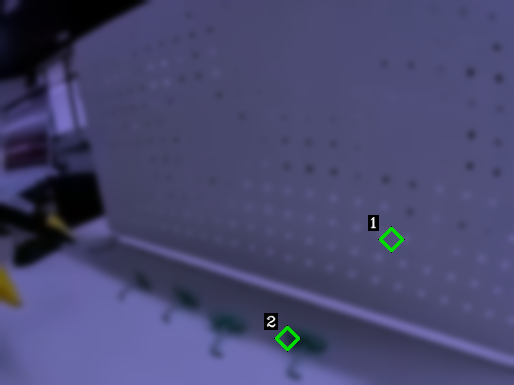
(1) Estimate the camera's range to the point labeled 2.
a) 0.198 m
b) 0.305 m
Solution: b
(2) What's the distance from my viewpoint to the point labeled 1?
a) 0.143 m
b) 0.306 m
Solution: b
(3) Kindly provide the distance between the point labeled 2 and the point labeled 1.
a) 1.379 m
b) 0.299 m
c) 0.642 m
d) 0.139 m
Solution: d
